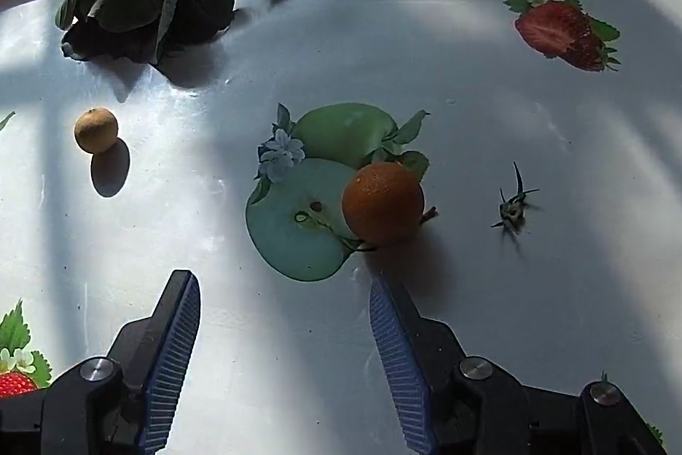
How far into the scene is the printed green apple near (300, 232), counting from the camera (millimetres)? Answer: 189 millimetres or so.
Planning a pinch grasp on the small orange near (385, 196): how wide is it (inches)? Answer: Roughly 1.2 inches.
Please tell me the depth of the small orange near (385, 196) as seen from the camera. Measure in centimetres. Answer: The depth is 16.1 centimetres.
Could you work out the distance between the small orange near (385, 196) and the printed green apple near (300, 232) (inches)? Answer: Straight line: 1.7 inches.
